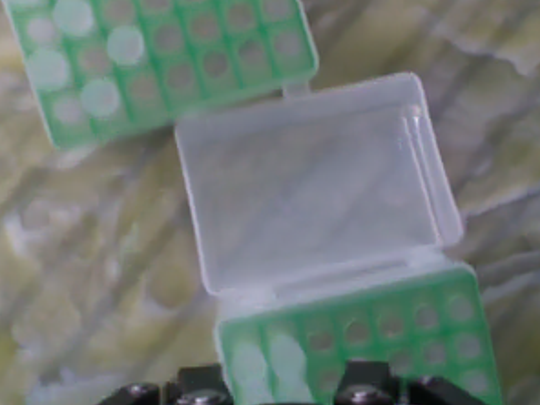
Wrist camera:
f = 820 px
### is the point at (316,0) further away than 40 centimeters from cam
(A) No
(B) Yes
B

### From the camera's viewpoint, is the point at (33,292) closer in than the point at (130,123)?
(A) No
(B) Yes
A

### What's the camera depth reading for the point at (338,132)?
(A) 96.6 centimeters
(B) 187.3 centimeters
(C) 49.8 centimeters
C

### How far into the scene is the point at (374,119), counting from the camera?
(A) 49.1 centimeters
(B) 34.5 centimeters
A

